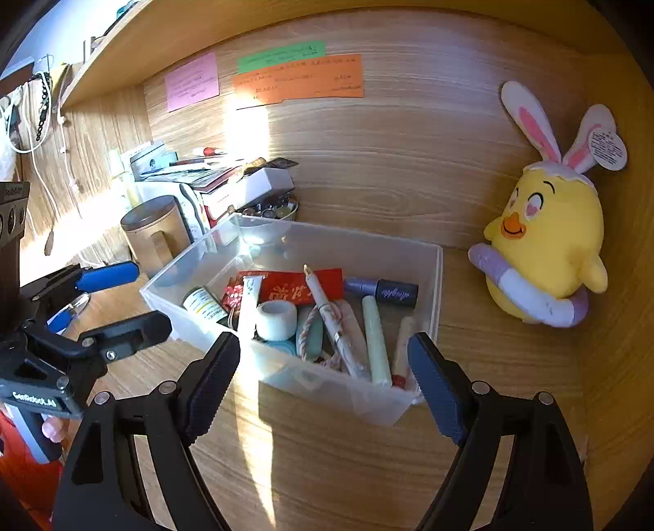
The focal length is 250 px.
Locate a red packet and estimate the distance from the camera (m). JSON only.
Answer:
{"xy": [302, 288], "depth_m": 0.268}

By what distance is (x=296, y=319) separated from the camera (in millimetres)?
232

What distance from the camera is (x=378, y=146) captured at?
30.7 cm

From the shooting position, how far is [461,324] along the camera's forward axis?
24.1 cm

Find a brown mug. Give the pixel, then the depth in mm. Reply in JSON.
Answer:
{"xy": [155, 232], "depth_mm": 271}

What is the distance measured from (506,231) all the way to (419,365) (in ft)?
0.677

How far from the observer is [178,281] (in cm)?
24.2

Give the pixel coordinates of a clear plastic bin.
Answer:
(351, 242)

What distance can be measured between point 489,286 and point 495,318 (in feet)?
0.124

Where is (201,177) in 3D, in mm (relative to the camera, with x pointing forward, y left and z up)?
(298, 164, 128)

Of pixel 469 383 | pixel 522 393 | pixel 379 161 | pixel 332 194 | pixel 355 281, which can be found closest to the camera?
pixel 469 383

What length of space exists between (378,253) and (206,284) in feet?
0.671

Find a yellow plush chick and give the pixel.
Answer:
(547, 245)

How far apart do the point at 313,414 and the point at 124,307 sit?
1.052 ft

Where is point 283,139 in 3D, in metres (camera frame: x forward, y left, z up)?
(0.345, 0.059, 0.202)

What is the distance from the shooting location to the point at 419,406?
0.179 metres

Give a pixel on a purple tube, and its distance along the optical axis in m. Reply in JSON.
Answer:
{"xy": [382, 292], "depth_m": 0.258}

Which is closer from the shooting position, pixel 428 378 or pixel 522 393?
pixel 428 378

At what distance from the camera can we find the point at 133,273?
0.170 meters

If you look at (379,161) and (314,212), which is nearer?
(379,161)

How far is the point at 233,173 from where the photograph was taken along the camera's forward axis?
336 mm

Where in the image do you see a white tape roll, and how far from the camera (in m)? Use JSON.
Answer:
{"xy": [277, 314], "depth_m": 0.220}

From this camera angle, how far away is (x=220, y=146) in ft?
1.264
